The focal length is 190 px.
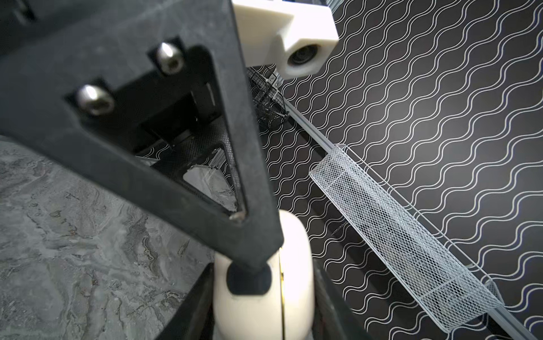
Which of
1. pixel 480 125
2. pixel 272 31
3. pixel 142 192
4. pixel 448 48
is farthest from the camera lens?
pixel 448 48

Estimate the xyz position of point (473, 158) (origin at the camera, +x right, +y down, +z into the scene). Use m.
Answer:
(0.512, -0.016, 0.458)

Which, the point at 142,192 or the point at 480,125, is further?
the point at 480,125

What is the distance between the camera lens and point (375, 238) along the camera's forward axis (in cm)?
42.3

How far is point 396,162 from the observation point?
538 millimetres

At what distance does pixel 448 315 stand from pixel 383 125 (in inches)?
16.83

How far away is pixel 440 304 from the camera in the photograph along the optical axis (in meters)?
0.357

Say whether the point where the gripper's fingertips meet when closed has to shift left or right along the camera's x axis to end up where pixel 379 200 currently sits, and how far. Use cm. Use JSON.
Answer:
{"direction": "right", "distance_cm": 27.0}

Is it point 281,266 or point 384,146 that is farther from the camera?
point 384,146

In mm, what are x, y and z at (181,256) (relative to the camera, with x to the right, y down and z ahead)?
(-190, 204, 451)

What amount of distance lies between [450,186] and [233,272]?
62.6 centimetres

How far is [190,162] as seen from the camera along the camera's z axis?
13.0cm

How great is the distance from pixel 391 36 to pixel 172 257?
2.743ft

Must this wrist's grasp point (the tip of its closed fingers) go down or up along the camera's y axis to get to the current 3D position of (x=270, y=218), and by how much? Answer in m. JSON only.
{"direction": "up", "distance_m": 0.034}

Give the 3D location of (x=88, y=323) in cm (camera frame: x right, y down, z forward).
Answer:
(-25.8, 22.2, 28.3)

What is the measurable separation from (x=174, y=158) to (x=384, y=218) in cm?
45.4

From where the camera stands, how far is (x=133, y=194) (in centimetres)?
4.9

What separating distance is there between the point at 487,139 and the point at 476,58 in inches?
7.60

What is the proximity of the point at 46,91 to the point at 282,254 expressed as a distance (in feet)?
0.279

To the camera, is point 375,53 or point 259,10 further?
point 375,53

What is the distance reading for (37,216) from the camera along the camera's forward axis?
329 millimetres

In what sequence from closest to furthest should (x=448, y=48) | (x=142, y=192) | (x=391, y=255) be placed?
(x=142, y=192)
(x=391, y=255)
(x=448, y=48)

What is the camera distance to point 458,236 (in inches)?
17.97

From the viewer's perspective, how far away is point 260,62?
0.113 metres

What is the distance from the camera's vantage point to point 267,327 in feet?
0.234

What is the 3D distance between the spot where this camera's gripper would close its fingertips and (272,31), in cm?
11.4

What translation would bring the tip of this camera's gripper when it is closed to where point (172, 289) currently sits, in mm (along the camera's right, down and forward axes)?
(-182, 188, 295)
